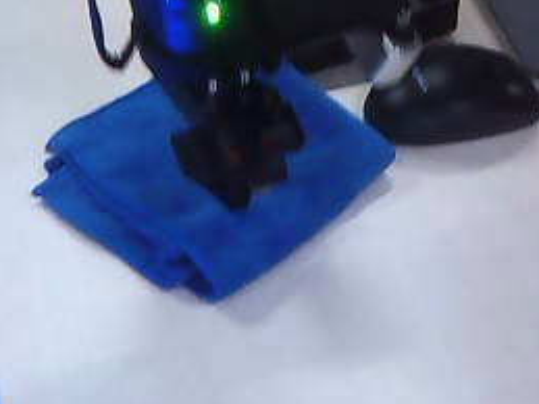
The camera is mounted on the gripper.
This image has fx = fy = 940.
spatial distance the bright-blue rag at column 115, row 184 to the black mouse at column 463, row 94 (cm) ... 21.6
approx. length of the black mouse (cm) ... 10.5
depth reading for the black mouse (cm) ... 57.1
